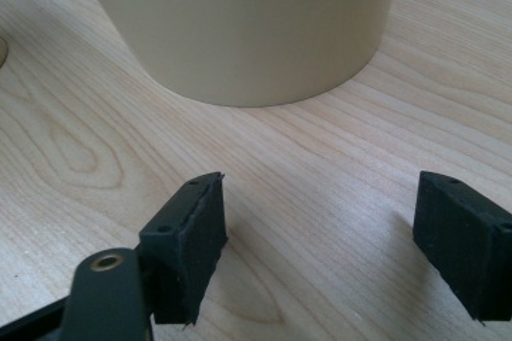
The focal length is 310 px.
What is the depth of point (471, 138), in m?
0.13
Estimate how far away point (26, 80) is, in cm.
14.3
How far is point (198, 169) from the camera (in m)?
0.12
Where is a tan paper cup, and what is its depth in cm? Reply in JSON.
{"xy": [236, 53], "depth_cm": 11.0}
